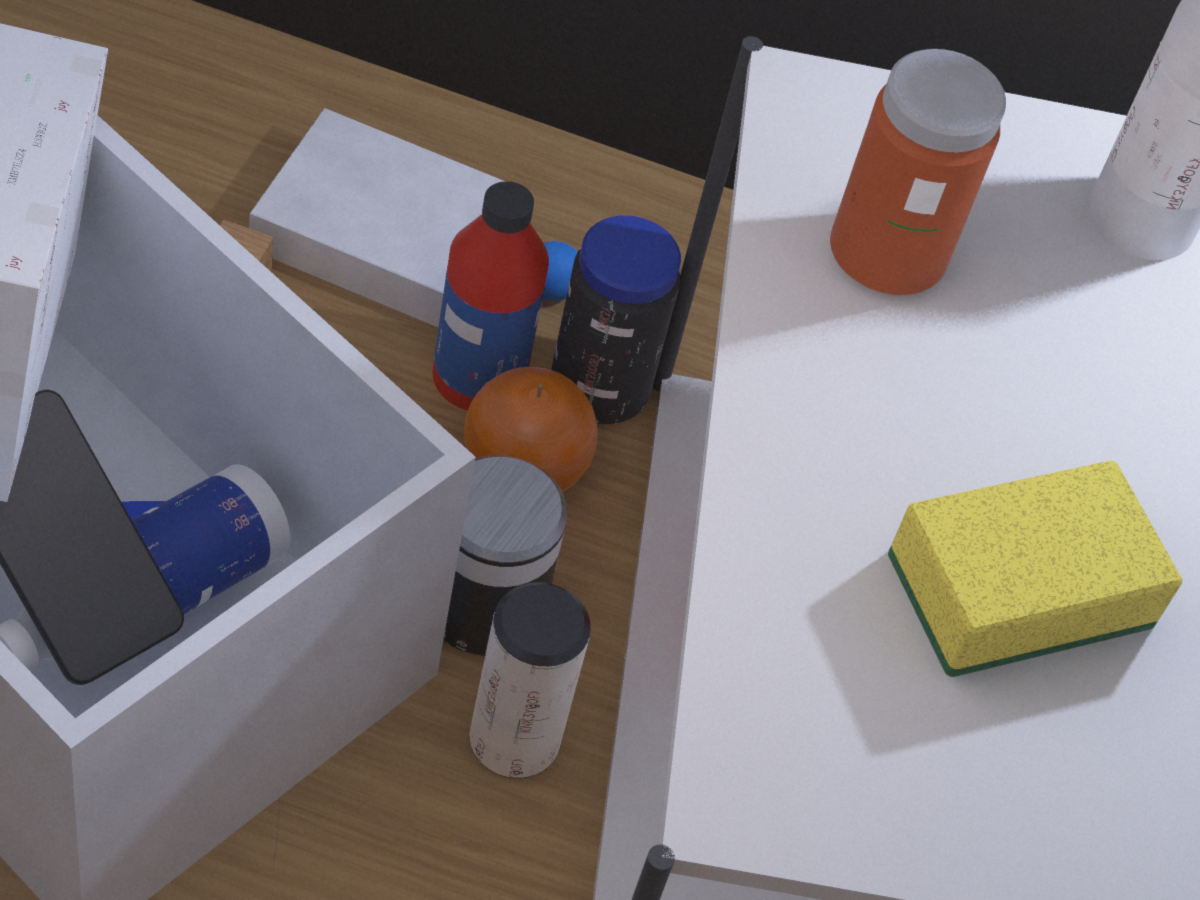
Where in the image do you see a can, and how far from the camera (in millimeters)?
(528,679), 1262 millimeters

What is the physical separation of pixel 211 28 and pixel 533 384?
16.90 inches

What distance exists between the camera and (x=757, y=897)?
1318mm

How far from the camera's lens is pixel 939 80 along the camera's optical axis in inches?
44.23

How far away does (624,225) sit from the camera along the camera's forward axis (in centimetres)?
143.6

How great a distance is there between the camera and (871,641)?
107.4 centimetres

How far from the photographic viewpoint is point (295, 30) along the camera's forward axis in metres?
1.90

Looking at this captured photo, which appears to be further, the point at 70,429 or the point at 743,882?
the point at 70,429

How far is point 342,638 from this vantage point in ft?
4.07

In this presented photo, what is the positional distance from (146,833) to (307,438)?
0.786 feet

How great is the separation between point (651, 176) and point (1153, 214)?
0.51m

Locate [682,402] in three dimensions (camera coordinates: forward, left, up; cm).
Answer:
(152.0, -5.3, 3.1)

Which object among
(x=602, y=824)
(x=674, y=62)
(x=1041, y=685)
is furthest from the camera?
(x=674, y=62)

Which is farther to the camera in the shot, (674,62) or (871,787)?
(674,62)

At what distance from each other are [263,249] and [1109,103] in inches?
24.45

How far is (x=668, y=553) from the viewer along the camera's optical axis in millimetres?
1448

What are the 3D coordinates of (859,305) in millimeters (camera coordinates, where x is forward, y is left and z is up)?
(1195, -132, 74)

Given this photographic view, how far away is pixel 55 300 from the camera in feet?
4.17
